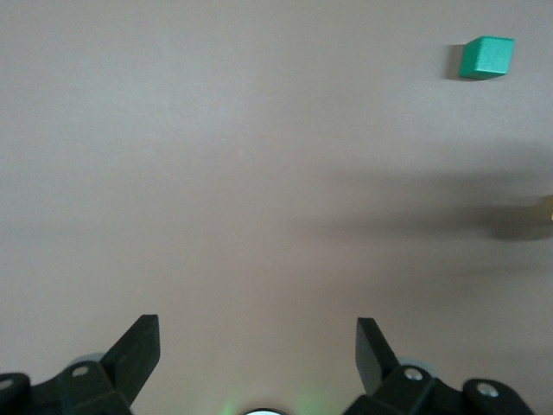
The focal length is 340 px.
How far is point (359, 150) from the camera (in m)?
0.570
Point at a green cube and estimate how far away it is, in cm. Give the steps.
Location: (486, 55)
Edge pixels: (484, 79), (488, 37)
Apparent size = sqrt((488 - 484)**2 + (79 - 37)**2) = 42 px
Real size ~ 5.9 cm
Depth = focal length * real size / apparent size = 340 * 5.9 / 42 = 47.8 cm
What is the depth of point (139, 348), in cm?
13.0
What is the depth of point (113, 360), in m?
0.115
